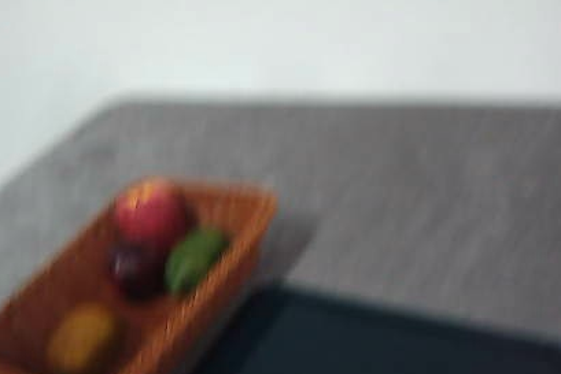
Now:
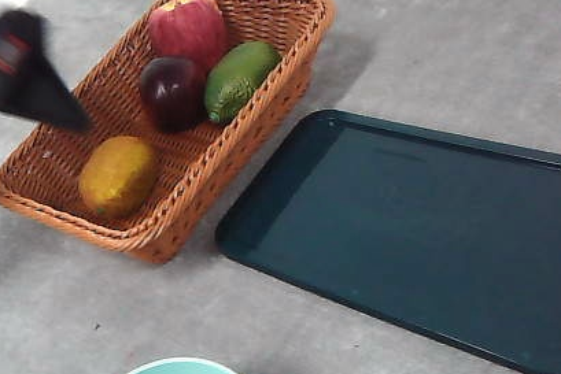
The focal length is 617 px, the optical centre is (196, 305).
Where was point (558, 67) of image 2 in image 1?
[472, 251]
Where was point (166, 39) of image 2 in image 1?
[130, 225]
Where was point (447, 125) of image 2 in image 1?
[382, 299]
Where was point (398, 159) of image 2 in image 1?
[341, 328]
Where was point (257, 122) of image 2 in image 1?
[213, 296]
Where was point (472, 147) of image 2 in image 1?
[404, 319]
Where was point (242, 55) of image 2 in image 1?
[197, 239]
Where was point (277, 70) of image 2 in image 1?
[229, 252]
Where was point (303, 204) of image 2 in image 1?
[259, 369]
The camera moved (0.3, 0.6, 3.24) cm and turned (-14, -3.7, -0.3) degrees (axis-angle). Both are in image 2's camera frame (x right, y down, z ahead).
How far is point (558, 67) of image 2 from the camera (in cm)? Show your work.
In image 1: (472, 251)
Lens distortion: small
With the camera's turn undone = (472, 251) rotated by (14, 3.7, 0.3) degrees = (539, 90)
Disparity in y = 90 − 67 = 23 px
Pixels from centre = 90 − 305 = -215 px
Depth = (focal length × move down − pixels from centre × move ahead) ÷ disparity = (617 × 0.6 − (-215) × 3.24) ÷ 23 = (370.2 − (-696.6)) ÷ 23 = 1066.8 ÷ 23 = 46.4 cm
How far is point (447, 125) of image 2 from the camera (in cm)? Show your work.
In image 1: (382, 299)
Lens distortion: small
With the camera's turn undone = (382, 299) rotated by (14, 3.7, 0.3) degrees = (434, 144)
Disparity in y = 144 − 125 = 19 px
Pixels from centre = 144 − 305 = -161 px
Depth = (focal length × move down − pixels from centre × move ahead) ÷ disparity = (617 × 0.6 − (-161) × 3.24) ÷ 19 = (370.2 − (-521.64)) ÷ 19 = 891.84 ÷ 19 = 46.9 cm
